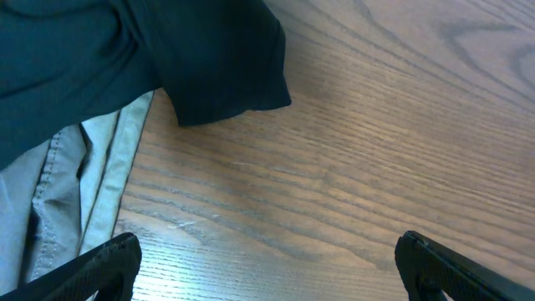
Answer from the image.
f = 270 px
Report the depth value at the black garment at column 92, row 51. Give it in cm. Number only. 16.9
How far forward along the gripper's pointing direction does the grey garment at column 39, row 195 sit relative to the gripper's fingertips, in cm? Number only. 6.5
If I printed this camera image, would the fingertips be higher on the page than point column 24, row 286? yes
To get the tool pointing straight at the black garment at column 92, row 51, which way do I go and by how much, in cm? left 11.1 / up 5.4
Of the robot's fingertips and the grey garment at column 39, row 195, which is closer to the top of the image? the grey garment at column 39, row 195
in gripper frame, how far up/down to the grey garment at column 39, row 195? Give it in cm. down 2.5
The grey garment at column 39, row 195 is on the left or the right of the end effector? left
